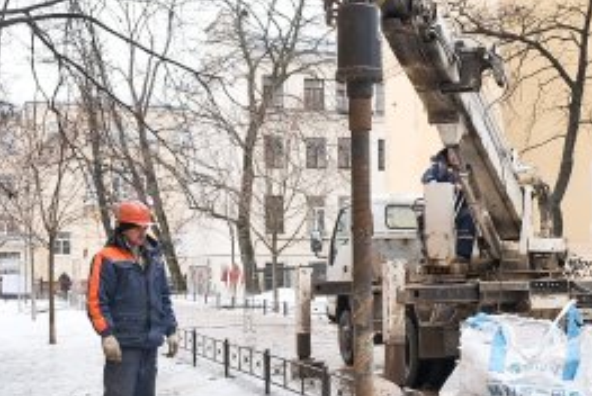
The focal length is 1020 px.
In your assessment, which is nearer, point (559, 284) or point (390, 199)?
point (559, 284)

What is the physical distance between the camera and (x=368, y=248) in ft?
20.5

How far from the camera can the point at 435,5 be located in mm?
9744

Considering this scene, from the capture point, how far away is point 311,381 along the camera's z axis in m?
11.8

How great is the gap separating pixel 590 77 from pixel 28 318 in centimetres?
1735

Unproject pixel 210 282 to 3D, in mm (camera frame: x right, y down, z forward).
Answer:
(-3759, 3798, 46647)

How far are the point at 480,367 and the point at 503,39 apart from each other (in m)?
11.3

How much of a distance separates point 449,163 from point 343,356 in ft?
13.0

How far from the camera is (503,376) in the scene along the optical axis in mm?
6538

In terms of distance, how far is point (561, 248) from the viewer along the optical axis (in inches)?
460

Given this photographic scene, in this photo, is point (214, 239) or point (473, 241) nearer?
point (473, 241)

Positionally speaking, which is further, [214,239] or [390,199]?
[214,239]

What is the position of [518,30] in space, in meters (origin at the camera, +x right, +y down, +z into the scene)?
(4.73, -3.57, 21.31)

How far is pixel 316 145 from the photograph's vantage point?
3913 centimetres

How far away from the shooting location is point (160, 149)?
40.0 ft

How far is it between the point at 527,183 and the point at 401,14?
338cm

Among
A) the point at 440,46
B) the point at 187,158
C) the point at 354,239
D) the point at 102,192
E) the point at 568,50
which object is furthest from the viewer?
the point at 568,50

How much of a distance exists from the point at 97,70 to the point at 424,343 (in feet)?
14.9

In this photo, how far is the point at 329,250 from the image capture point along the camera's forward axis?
15.6 metres

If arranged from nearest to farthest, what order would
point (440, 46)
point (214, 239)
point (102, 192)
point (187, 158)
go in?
1. point (440, 46)
2. point (187, 158)
3. point (102, 192)
4. point (214, 239)

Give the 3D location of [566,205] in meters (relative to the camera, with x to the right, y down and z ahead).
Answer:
(6.97, 0.20, 25.73)

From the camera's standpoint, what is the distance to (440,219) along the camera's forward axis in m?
11.8

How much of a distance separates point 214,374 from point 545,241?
4607mm
